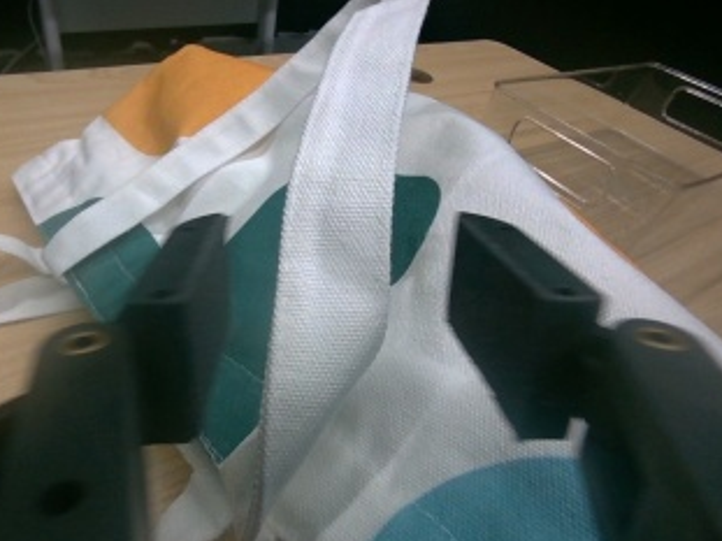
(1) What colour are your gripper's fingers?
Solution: Black
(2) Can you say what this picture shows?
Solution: A patterned fabric item with straps lies on a wooden table between the gripper's fingers, with a clear plastic tray behind it.
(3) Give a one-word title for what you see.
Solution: Fabric
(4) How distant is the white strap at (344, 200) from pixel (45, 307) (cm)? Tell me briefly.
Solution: The white strap at (344, 200) lies at a distance from pixel (45, 307) of about 21.7 centimeters.
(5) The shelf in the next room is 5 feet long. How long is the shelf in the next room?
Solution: The shelf in the next room is 5 feet long.
